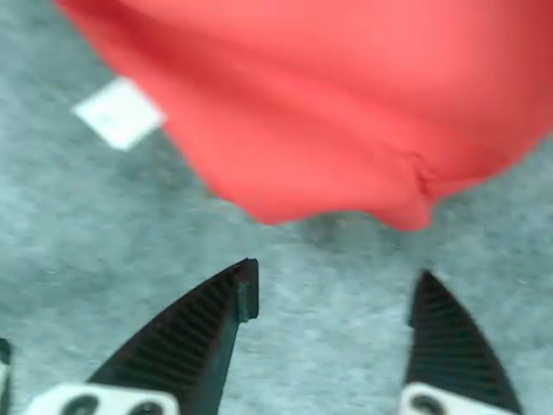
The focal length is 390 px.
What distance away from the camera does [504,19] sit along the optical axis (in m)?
0.12

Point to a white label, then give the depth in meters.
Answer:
(117,112), 0.136 meters

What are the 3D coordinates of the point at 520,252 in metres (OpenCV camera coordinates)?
(0.096, 0.018, 0.158)

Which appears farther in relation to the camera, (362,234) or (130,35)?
(362,234)

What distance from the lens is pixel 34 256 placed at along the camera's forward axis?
0.530ft

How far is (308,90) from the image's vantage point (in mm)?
133

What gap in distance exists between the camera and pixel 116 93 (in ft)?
0.44

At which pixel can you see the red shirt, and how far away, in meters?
(328, 104), 0.135 meters

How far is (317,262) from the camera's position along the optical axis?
162 millimetres

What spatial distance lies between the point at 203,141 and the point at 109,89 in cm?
3.5

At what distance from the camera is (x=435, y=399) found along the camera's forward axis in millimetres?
72

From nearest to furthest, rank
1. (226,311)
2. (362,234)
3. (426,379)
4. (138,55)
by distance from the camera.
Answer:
(426,379)
(226,311)
(138,55)
(362,234)

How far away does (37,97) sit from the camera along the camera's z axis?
0.439 ft

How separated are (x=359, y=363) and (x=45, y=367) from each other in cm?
15.2

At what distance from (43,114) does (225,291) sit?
91 millimetres

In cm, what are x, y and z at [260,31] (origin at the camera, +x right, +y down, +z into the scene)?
(-0.8, -5.6, 12.3)

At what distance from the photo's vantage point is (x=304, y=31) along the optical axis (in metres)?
0.12

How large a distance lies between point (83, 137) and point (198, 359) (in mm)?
95

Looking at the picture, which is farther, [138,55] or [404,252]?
[404,252]
